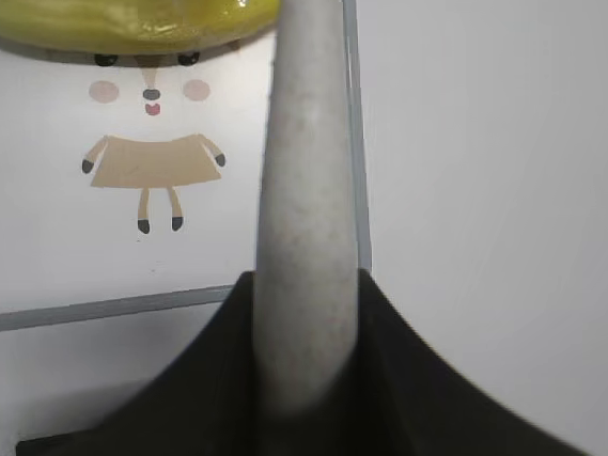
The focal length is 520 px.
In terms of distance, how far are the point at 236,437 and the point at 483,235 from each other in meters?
0.260

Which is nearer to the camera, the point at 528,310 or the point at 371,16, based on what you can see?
the point at 371,16

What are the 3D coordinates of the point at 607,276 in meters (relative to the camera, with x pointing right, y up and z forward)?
(0.187, -0.029, 0.324)

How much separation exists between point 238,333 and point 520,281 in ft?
0.861

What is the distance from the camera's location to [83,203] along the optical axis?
256 millimetres

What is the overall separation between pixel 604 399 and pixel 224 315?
1.052ft

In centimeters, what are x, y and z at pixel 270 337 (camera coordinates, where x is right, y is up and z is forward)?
(-0.6, -1.8, 8.9)

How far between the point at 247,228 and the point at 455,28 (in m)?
0.162

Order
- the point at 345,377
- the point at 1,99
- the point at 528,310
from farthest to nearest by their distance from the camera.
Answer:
the point at 528,310, the point at 1,99, the point at 345,377

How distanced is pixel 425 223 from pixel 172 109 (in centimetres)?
15.1

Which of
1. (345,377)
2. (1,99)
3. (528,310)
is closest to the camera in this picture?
(345,377)

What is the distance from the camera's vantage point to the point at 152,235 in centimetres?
26.3

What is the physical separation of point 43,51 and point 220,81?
0.271 feet

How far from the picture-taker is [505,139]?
0.996 feet

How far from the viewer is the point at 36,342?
26.0cm

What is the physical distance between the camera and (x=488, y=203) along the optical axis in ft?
0.999

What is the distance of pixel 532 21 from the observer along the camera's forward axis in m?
0.301

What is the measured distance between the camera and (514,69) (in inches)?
11.86

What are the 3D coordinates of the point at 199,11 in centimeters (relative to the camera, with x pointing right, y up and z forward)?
(-4.7, 9.7, 23.3)

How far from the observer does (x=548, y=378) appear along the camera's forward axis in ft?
1.054

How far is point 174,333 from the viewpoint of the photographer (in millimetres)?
275

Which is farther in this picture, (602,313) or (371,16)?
(602,313)

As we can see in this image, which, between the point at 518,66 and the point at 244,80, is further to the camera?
the point at 518,66
